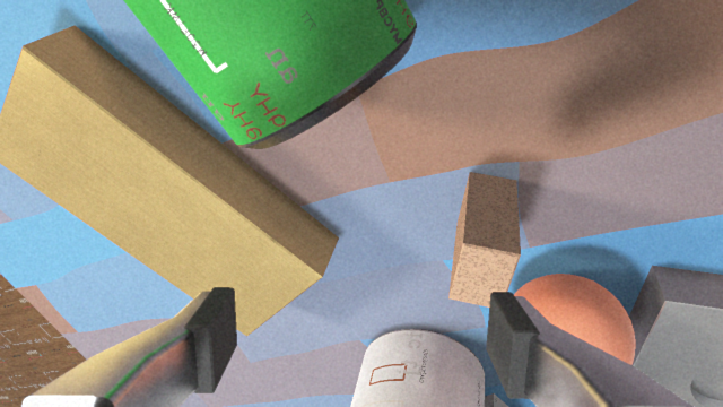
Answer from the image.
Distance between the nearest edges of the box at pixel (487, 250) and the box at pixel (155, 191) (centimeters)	6.3
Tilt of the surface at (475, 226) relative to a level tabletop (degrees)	90
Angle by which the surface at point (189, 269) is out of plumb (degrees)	90
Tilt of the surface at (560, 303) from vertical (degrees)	13
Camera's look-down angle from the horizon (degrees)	53
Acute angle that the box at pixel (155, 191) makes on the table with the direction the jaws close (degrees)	40
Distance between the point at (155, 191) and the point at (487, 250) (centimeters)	15.1
